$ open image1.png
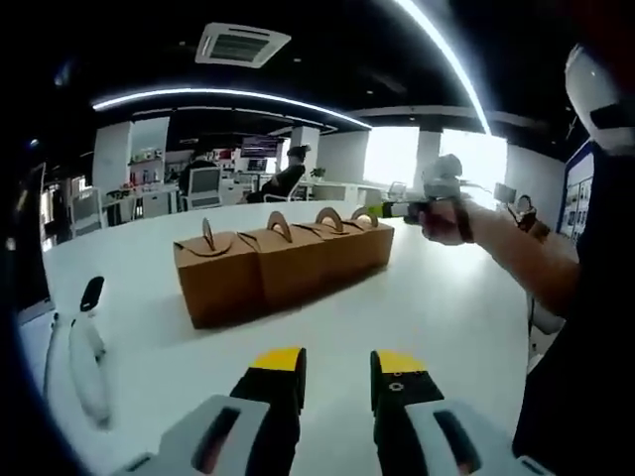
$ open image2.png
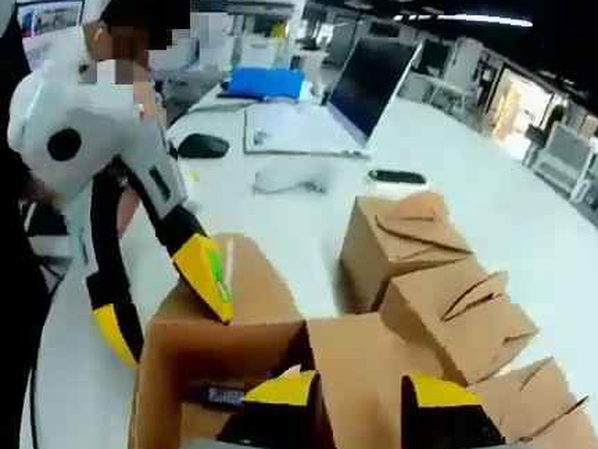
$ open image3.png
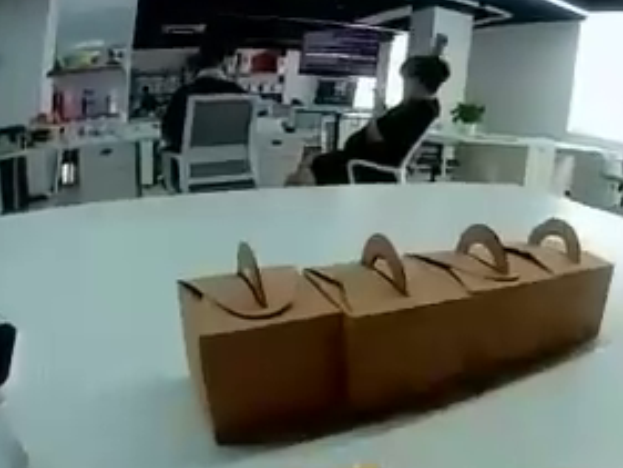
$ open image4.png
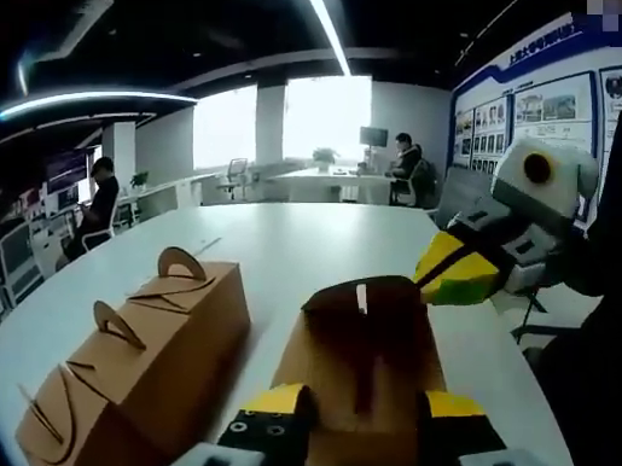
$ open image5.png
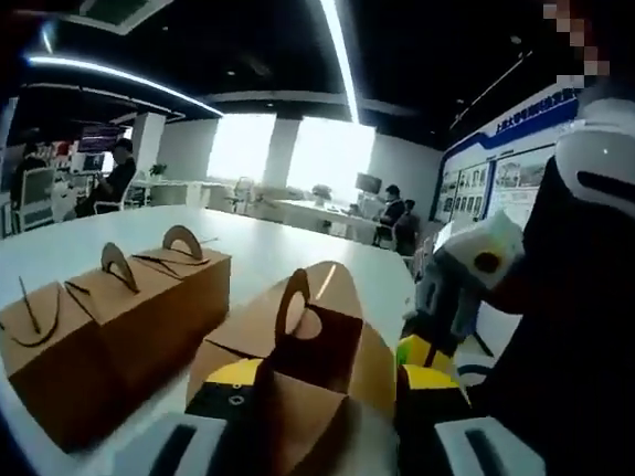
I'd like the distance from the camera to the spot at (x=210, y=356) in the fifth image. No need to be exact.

0.1 meters.

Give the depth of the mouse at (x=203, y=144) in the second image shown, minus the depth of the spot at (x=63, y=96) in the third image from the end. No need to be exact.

-2.8 meters.

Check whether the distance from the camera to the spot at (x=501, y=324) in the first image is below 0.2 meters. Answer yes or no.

No.

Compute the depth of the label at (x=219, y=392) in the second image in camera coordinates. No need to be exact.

0.2 meters.

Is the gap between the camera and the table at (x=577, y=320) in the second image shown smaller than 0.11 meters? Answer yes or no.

No.

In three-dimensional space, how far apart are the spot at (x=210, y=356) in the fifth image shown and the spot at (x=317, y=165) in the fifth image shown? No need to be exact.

4.5 meters.

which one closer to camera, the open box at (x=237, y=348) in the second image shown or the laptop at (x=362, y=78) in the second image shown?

The open box.

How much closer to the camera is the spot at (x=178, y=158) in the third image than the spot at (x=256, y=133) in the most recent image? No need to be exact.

1.8 meters.

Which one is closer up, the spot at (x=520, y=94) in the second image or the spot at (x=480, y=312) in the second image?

The spot at (x=480, y=312) in the second image.

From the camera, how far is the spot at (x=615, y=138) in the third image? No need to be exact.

4.2 meters.

